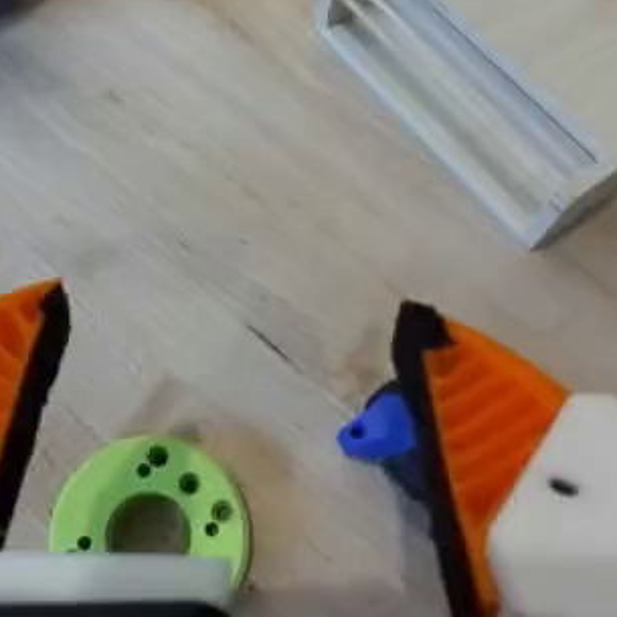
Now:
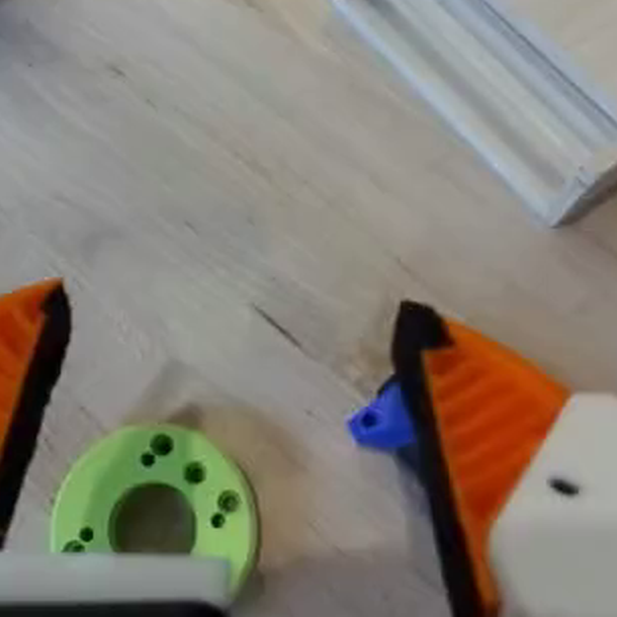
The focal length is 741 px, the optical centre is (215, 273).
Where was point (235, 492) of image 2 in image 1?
[228, 502]
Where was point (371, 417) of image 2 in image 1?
[359, 430]
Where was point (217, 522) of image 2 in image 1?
[211, 531]
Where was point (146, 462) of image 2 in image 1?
[142, 473]
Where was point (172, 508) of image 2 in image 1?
[168, 518]
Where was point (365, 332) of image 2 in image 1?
[353, 348]
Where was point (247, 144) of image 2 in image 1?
[240, 169]
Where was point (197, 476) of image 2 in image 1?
[191, 486]
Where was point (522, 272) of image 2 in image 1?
[502, 292]
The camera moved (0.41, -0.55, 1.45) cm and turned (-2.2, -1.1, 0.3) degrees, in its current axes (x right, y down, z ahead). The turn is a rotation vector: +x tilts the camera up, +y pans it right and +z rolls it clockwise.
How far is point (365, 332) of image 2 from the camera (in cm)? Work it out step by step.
Same point in image 1: (353, 348)
Lens distortion: small
With the camera's turn undone = (353, 348) rotated by (2.2, 1.1, -0.3) degrees = (368, 319)
Parallax in y = 319 − 332 = -13 px
Pixels from centre = 319 − 273 = 46 px
Depth = (focal length × move down − pixels from centre × move ahead) / parallax = (741 × (-0.55) − 46 × 1.45) / (-13) = (-407.55 − 66.7) / (-13) = -474.25 / (-13) = 36.5 cm
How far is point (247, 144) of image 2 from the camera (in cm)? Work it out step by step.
Same point in image 1: (240, 169)
Lens distortion: small
With the camera's turn undone = (240, 169) rotated by (2.2, 1.1, -0.3) degrees = (254, 140)
Parallax in x = 254 − 247 = 7 px, too small to triangulate
Estimated depth ≈ 39.8 cm
